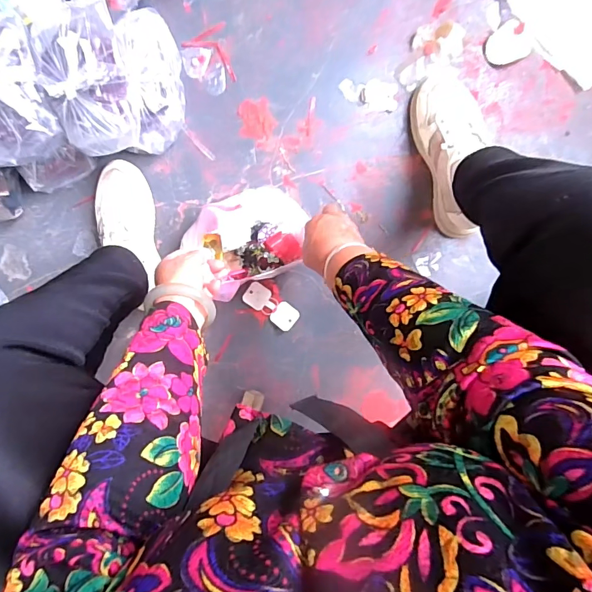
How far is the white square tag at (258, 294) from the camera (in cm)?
69.9
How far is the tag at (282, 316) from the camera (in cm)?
70.2
